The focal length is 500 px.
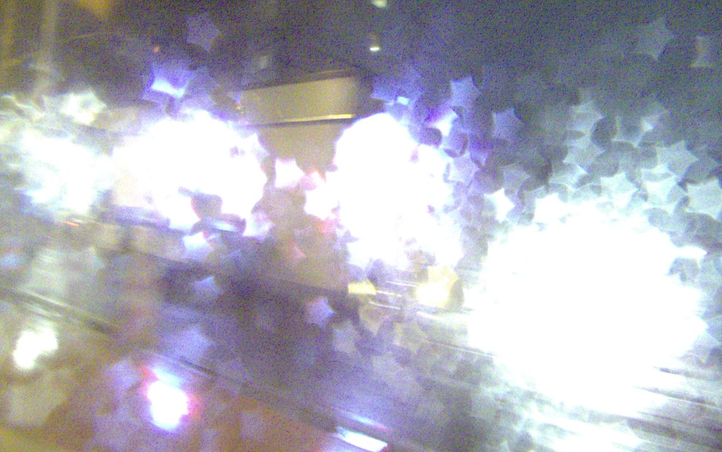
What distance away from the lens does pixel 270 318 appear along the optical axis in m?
7.86

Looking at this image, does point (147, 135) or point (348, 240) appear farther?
point (147, 135)

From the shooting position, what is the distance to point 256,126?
11453 mm

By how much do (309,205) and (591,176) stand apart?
206 ft

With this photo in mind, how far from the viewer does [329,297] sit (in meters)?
9.80

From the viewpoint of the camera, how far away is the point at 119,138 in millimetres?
15409

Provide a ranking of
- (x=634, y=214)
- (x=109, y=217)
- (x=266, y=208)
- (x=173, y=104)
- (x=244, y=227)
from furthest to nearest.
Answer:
1. (x=634, y=214)
2. (x=173, y=104)
3. (x=109, y=217)
4. (x=266, y=208)
5. (x=244, y=227)

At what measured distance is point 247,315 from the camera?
776 centimetres

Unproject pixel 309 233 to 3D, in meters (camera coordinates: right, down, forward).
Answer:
(-1.05, 0.15, 10.12)

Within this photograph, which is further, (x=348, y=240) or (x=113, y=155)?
(x=113, y=155)

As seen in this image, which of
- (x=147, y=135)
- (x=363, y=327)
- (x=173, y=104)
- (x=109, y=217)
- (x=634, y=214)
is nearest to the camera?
(x=363, y=327)

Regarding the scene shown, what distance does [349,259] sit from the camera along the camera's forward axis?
1019 cm

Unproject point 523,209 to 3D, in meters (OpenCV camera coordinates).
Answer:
(5.75, -0.56, 17.34)

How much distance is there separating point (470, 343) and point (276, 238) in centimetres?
485

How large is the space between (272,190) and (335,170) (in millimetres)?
1827

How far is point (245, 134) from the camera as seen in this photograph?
458 inches

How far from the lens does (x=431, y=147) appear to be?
12083 mm

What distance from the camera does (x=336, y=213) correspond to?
9810 millimetres

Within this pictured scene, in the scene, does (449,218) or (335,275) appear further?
(449,218)

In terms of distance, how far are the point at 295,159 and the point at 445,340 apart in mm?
4958

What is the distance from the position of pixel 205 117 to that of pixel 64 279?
5.86m

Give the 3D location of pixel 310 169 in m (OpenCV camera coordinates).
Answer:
(-1.02, -1.09, 10.20)

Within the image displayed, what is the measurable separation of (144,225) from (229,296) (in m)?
3.54
